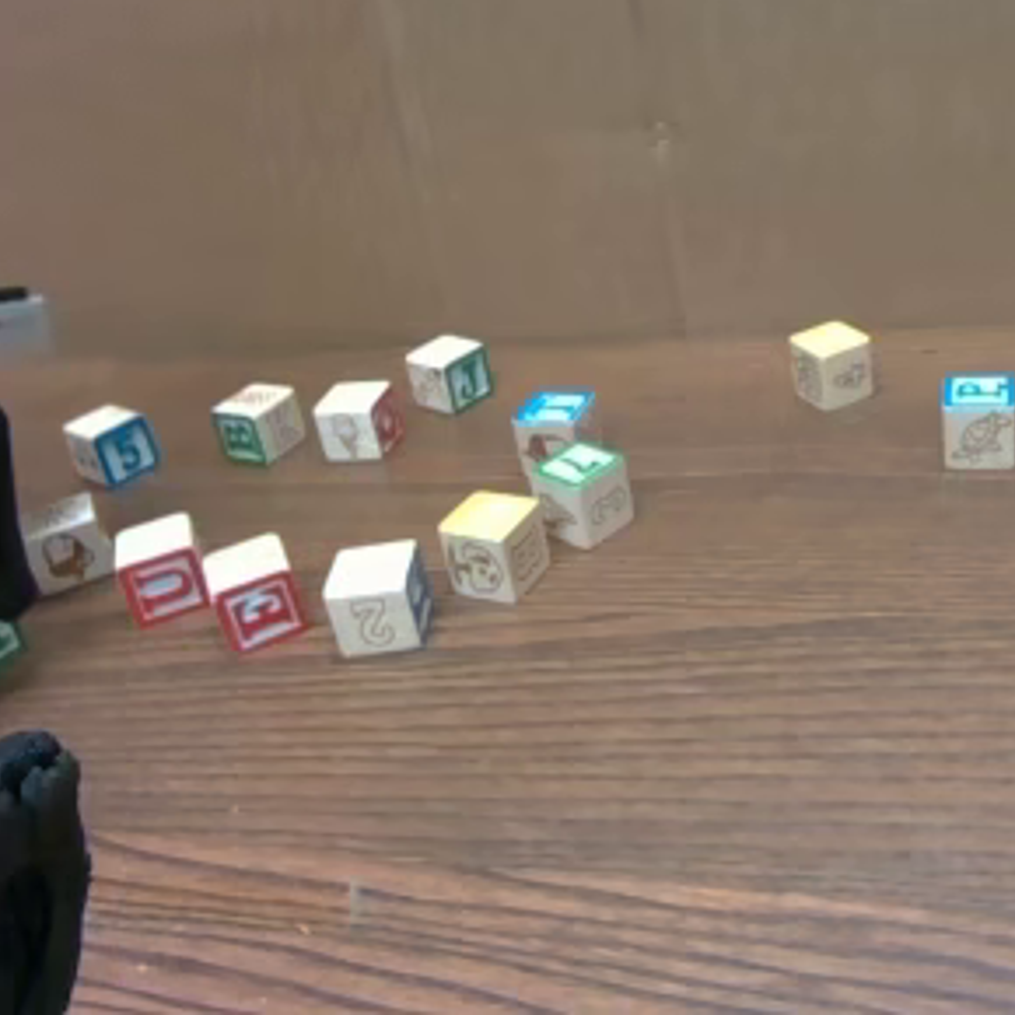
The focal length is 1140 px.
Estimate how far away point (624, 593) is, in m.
0.438
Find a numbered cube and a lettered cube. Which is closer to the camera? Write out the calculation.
Numbered cube: at (978, 397), depth: about 47.5 cm
Lettered cube: at (831, 348), depth: about 54.0 cm
Comparison: 47.5 < 54.0
Closer to the camera: numbered cube
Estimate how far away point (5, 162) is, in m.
0.734
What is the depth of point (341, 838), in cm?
34.3
